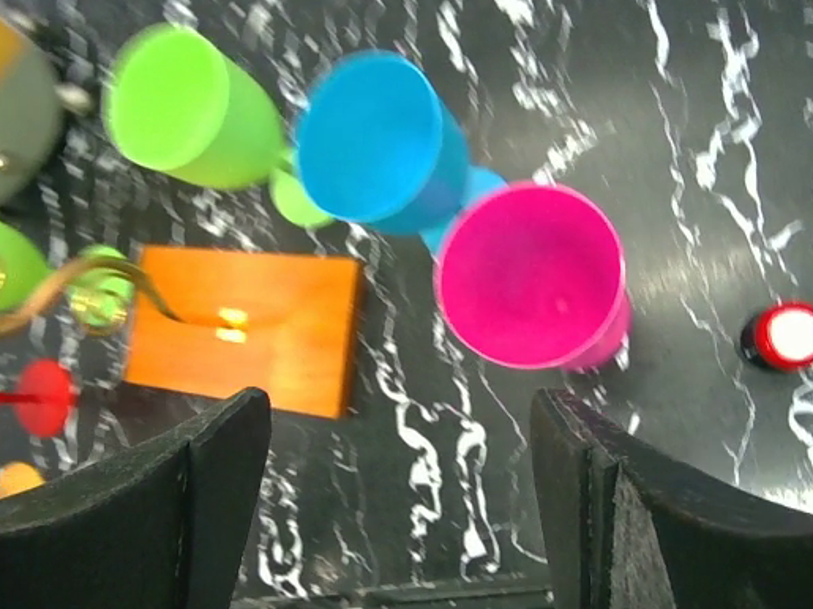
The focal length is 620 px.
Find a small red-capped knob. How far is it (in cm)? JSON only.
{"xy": [786, 338], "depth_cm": 31.5}
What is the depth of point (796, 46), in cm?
39.3
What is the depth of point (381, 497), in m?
0.466
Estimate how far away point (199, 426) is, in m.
0.112
